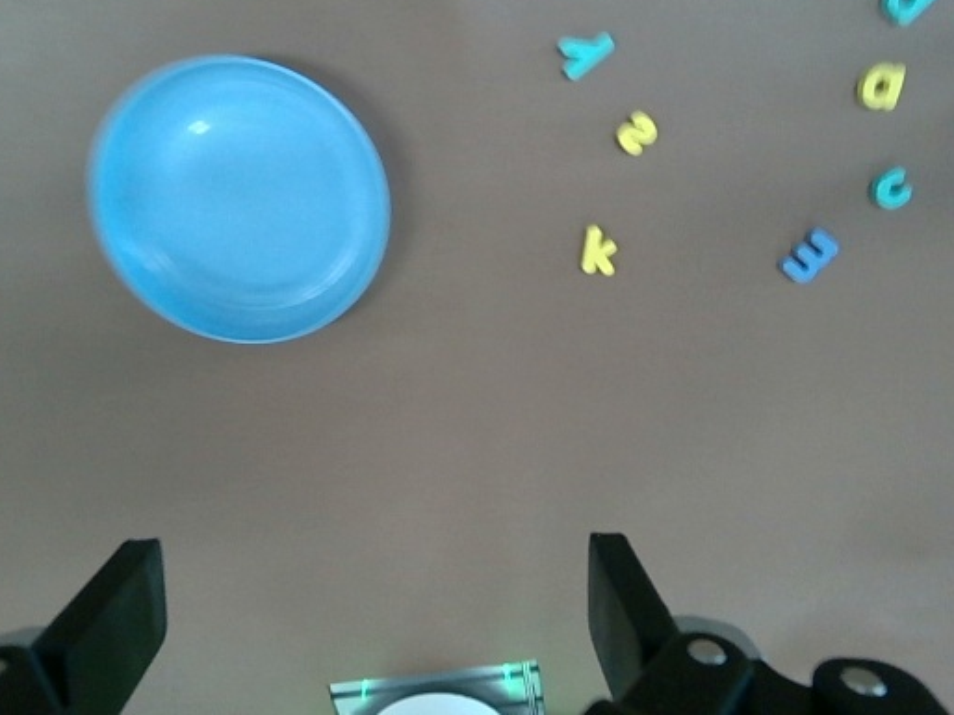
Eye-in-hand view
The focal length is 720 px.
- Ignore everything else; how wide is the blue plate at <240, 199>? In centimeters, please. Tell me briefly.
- My estimate is 19.9 centimeters.
